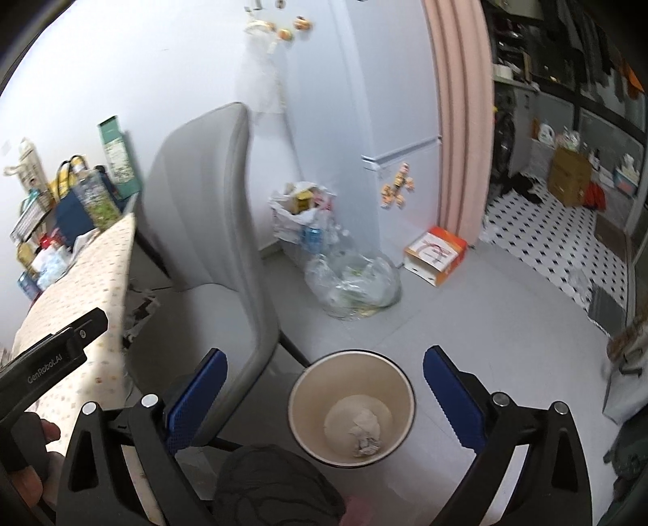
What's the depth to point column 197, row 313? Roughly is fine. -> 25 in
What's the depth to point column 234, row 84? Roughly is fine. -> 31 in
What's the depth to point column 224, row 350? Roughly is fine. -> 21 in
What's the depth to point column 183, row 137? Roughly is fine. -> 19 in
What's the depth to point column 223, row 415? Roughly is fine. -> 17 in
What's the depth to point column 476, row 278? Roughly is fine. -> 41 in
